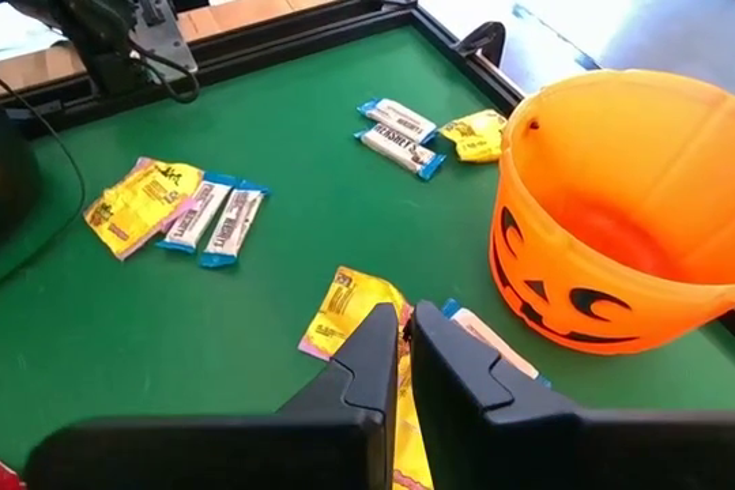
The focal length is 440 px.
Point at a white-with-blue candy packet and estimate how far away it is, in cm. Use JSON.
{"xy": [218, 256], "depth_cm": 37.5}
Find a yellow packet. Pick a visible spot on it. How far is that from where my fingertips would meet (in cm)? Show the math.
Where the fingertips would meet: at (408, 321), depth ~ 10.9 cm
Yellow packet: at (146, 199), depth ~ 40.1 cm
Ahead = object depth - fingertip depth = 40.1 - 10.9 = 29.2 cm
Right of the fingertips ~ -21.1 cm
Down from the fingertips ~ -6.1 cm
Distance = sqrt(ahead**2 + right**2 + down**2) = sqrt(29.2**2 + (-21.1)**2 + (-6.1)**2) = 36.5 cm
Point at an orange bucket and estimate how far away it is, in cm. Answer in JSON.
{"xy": [643, 233], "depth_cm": 36.1}
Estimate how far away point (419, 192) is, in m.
0.417
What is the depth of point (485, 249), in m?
0.379
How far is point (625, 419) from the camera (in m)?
0.034
